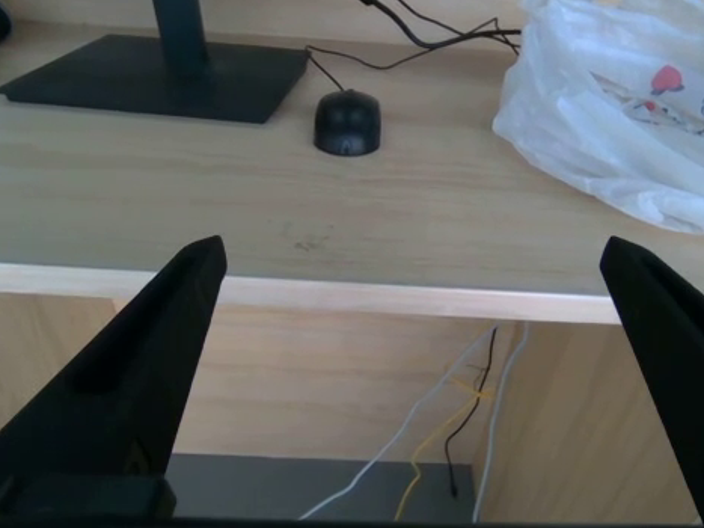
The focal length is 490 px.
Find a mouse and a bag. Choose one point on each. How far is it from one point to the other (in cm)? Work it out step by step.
Mouse: at (348, 109), depth ≈ 34.5 cm
Bag: at (680, 109), depth ≈ 43.8 cm
Offset across the image ≈ 29.4 cm
Depth offset = 43.8 − 34.5 = 9.3 cm
Straight-line distance = √(offset across the image² + depth offset²) = √(29.4² + 9.3²) = 30.8 cm
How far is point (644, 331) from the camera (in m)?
0.111
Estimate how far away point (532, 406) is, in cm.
75.3
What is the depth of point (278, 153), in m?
0.337
